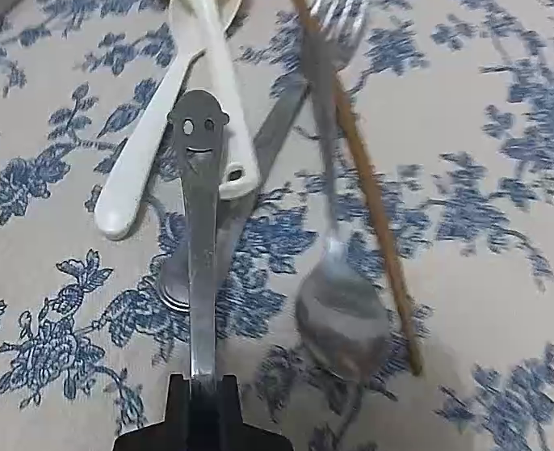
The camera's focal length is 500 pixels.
From the lens, point <235, 399> is about 0.11 m away.
The camera's distance to point <358, 261> comes out to 0.17 m.
From the viewpoint of this photo, point <318, 138> is 0.19 m away.
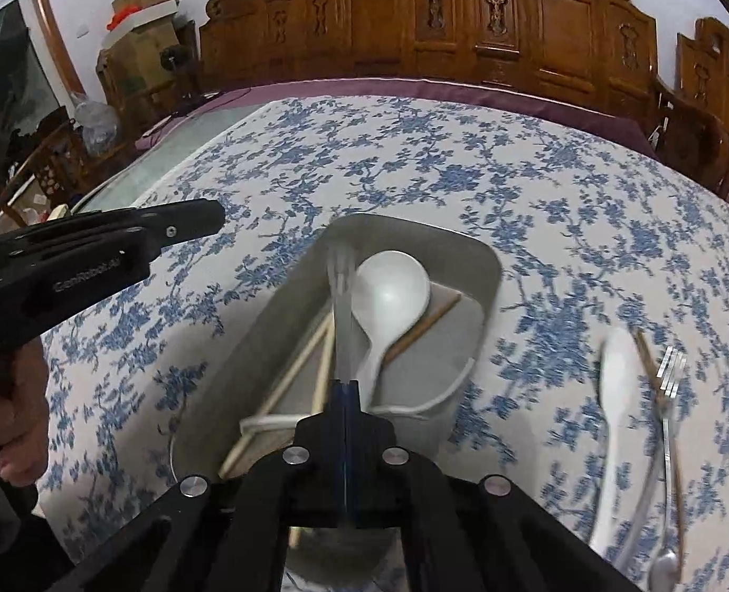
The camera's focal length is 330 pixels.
From the lens, point <490, 279> is about 0.20 m away.
The camera's distance to point <460, 447> comes out to 0.17 m.
From the viewpoint of this photo, point <391, 304> is 0.22 m away.
